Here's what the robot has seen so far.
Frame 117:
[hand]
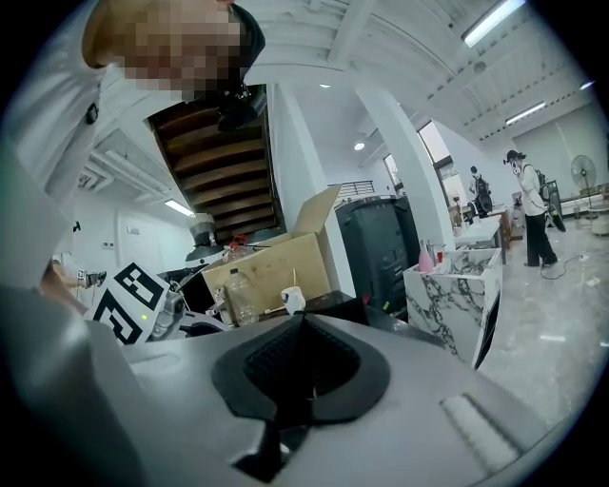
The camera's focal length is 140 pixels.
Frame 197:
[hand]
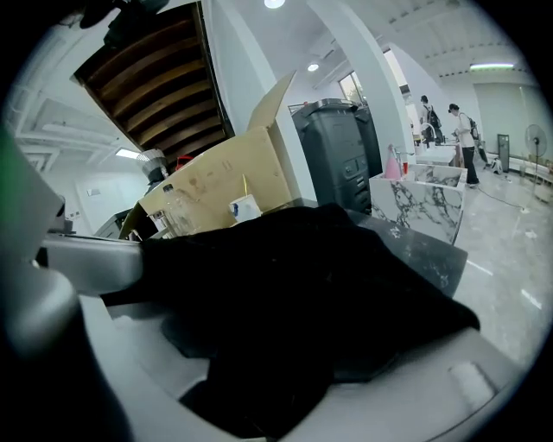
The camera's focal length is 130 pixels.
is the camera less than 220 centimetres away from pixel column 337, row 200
Yes

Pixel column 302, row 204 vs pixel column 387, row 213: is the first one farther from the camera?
No

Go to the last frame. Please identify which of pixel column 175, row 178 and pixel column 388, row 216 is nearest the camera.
It's pixel column 175, row 178.

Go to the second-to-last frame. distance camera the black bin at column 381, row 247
It's about 99.4 centimetres away.

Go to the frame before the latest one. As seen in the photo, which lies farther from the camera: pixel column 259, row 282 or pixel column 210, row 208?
Looks like pixel column 210, row 208.

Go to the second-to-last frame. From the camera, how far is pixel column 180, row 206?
About 233.8 centimetres from the camera.

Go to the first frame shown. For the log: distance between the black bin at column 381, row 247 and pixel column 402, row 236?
Somewhere around 30.6 centimetres.

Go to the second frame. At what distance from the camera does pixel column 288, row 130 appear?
Somewhere near 59.8 centimetres.

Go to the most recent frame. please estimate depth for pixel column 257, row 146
I'd say 38.2 centimetres.

